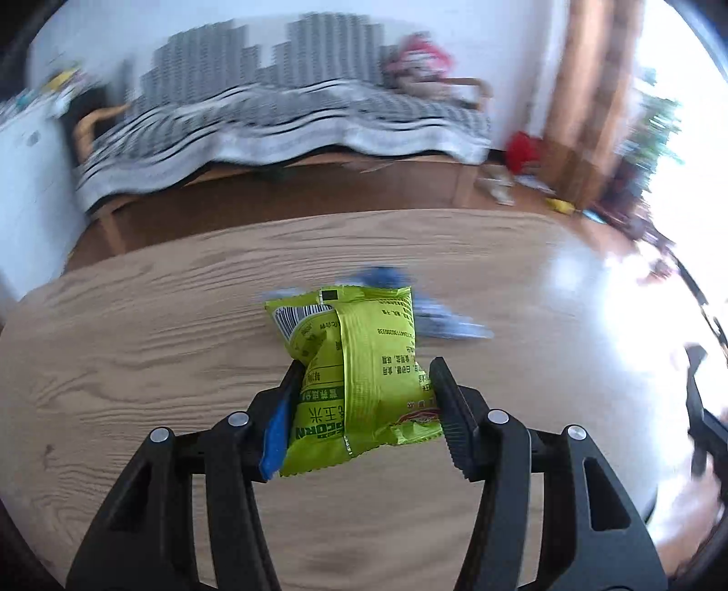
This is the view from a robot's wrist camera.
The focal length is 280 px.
As seen in the photo, which lies farther from the camera: the surface at x=463, y=113 or the surface at x=495, y=190?
the surface at x=495, y=190
Guess how far the surface at x=462, y=452 is from the lens. A rough figure will do. Write numbers in words.
seven centimetres
What's the distance to the surface at x=549, y=369 from the camera position? A rough figure will do. Write numbers in words.
twenty-four centimetres
Can you tell how far the surface at x=171, y=237 is from the camera? A rough figure will do. Write numbers in words.
ninety-seven centimetres
Find the distance between the surface at x=417, y=86 and the camera. A rough figure will do. Write numbers in words.
one hundred two centimetres
Depth of the surface at x=522, y=368 from the viewer? A rough figure will do. Write numbers in words.
twenty-four centimetres
